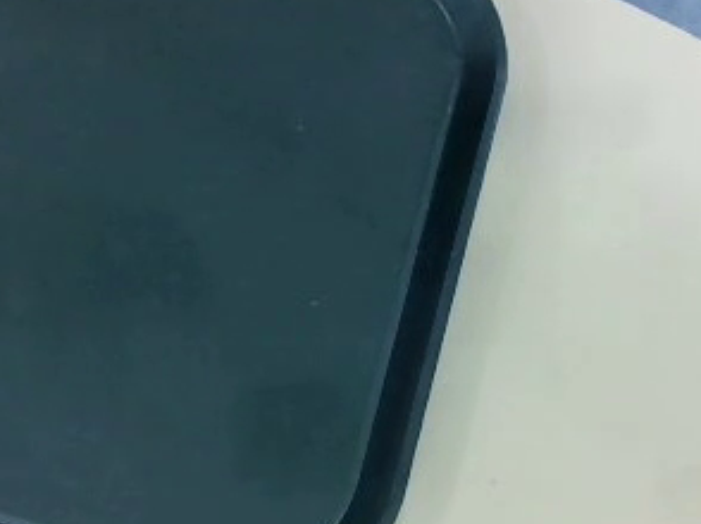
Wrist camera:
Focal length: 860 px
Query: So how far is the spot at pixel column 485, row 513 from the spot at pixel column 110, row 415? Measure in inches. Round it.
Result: 5 inches
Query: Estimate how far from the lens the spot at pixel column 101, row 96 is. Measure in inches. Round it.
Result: 12 inches
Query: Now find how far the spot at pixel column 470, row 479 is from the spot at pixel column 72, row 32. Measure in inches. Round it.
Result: 9 inches
